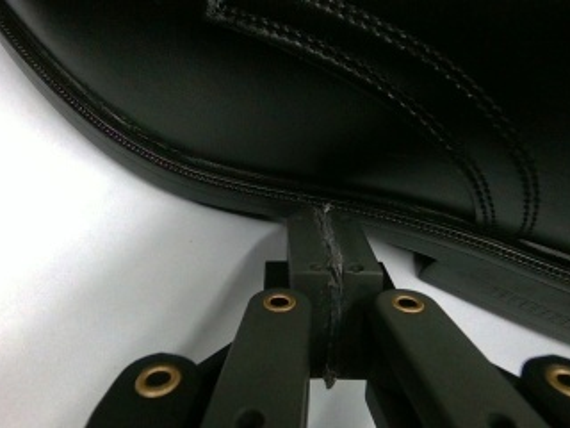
Camera distance of point (310,207)?
Answer: It's 4.2 in away.
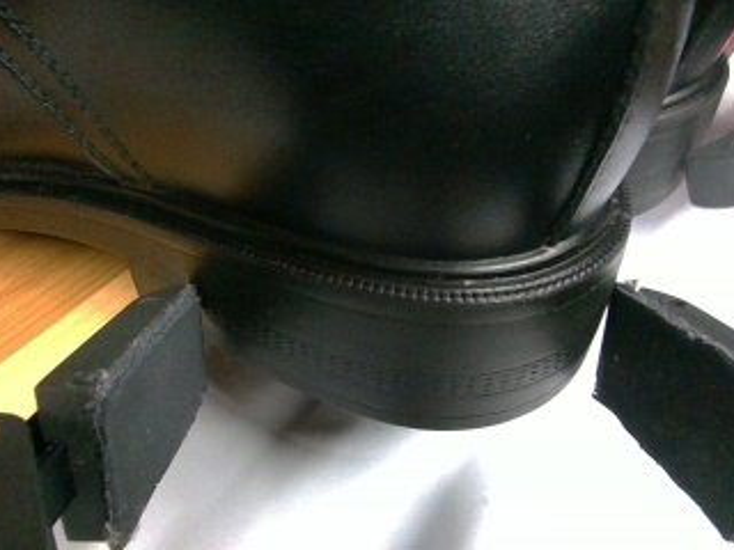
Camera distance of point (193,81)?
Answer: It's 2.8 in away.
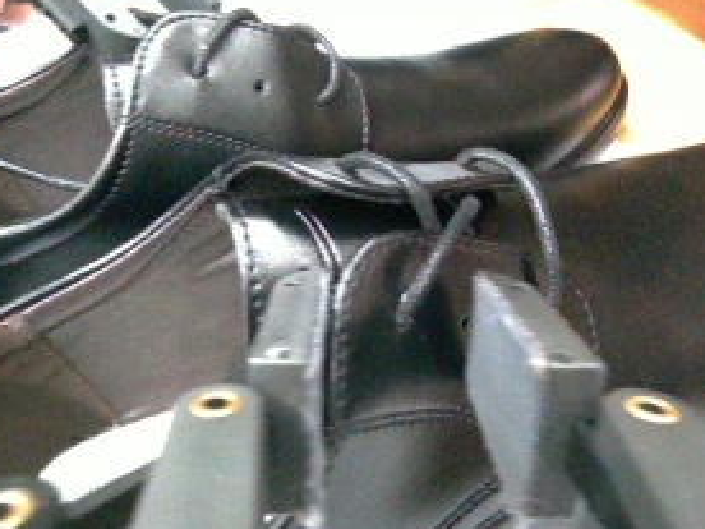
Camera distance of point (665,131)?
Answer: It's 9.6 in away.
